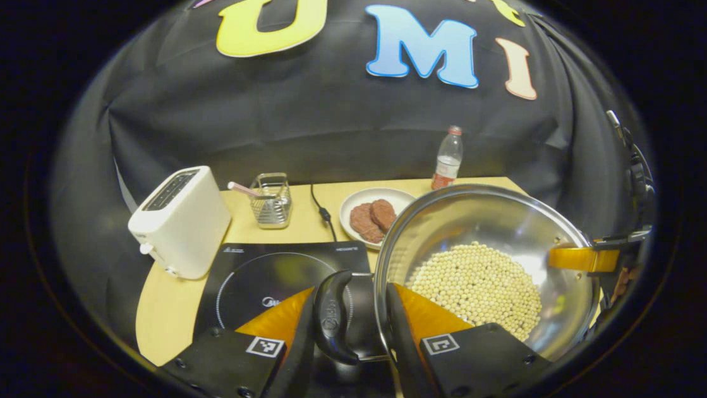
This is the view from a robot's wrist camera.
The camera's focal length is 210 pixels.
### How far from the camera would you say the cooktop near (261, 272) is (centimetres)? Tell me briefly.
28.9cm from the camera.

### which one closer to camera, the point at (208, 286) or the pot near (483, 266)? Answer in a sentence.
The pot near (483, 266) is closer.

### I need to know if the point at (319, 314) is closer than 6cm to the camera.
No

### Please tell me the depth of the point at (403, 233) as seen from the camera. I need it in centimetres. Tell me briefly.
About 17.6cm.

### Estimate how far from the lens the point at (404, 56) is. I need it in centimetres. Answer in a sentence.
It's about 41.2cm away.

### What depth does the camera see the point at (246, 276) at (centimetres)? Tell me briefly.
Roughly 28.0cm from the viewpoint.

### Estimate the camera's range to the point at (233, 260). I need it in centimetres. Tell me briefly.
Maybe 30.6cm.

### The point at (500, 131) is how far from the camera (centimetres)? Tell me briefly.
Estimated at 55.1cm.

